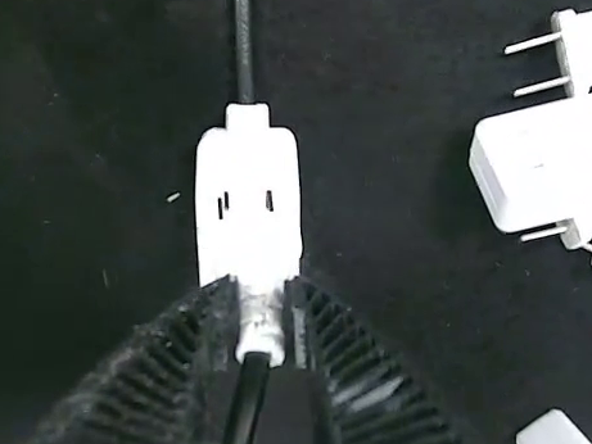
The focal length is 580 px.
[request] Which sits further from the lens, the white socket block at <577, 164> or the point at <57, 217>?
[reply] The point at <57, 217> sits farther back.
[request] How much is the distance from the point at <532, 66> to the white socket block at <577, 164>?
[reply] It's about 3.5 centimetres.
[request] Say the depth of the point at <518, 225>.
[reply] Roughly 16.5 centimetres from the viewpoint.
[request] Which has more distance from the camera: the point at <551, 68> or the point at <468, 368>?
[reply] The farther one is the point at <468, 368>.
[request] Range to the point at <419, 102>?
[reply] Maybe 17.5 centimetres.
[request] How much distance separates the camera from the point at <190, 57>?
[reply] Roughly 16.7 centimetres from the viewpoint.
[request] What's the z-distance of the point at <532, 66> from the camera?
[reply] The depth is 17.2 centimetres.
